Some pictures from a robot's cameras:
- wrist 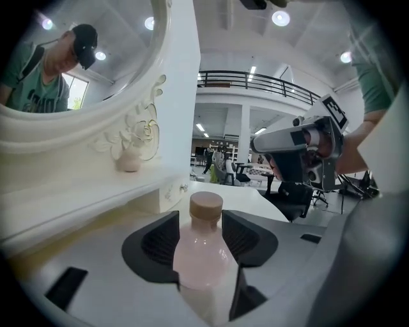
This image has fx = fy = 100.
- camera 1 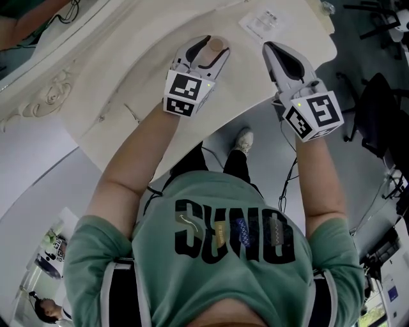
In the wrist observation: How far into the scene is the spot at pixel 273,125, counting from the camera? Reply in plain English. About 10.4ft.
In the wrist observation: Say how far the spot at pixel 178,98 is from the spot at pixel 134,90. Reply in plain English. Roughly 1.1ft.
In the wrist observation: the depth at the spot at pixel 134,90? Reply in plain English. Maybe 0.6ft.
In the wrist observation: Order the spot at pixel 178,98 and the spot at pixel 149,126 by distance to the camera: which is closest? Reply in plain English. The spot at pixel 149,126 is the nearer one.
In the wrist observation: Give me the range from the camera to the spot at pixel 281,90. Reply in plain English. 7.1ft or so.
